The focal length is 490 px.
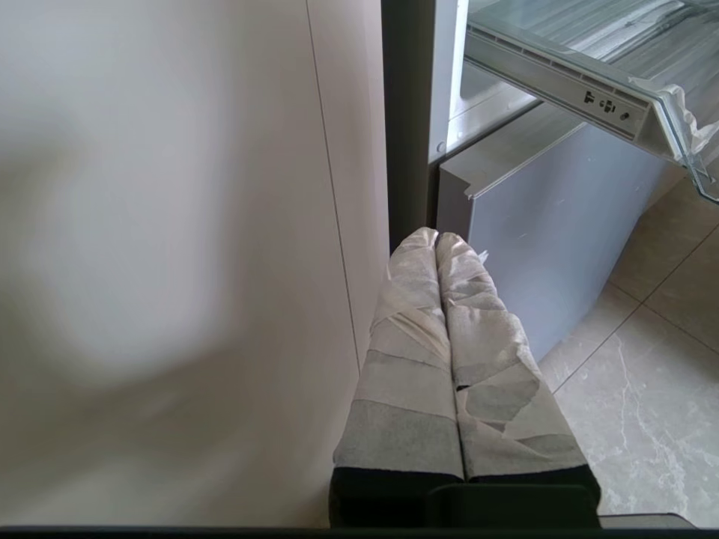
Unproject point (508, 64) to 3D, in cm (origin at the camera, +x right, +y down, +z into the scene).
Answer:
(14.3, -19.6, 46.3)

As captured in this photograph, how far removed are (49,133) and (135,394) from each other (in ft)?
0.844

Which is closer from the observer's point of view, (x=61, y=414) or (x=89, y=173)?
(x=89, y=173)

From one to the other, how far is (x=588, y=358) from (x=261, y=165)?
1.116 meters

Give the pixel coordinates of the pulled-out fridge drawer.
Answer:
(668, 90)

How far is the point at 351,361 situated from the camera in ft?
2.321

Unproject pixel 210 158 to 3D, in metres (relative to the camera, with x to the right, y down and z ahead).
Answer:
(-0.106, -0.080, 0.361)

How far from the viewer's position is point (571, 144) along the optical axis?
0.551 m

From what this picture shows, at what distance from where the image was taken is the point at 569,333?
1266mm

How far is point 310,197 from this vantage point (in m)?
0.453

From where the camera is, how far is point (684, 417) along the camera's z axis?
1126 millimetres

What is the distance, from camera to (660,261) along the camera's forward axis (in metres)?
1.396

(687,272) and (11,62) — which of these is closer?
(11,62)

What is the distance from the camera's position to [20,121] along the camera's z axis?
0.274 metres

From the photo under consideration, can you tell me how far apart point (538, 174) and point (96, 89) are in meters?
0.428

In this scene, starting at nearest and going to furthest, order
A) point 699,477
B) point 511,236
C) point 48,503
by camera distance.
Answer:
1. point 48,503
2. point 511,236
3. point 699,477

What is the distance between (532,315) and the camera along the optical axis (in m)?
0.863
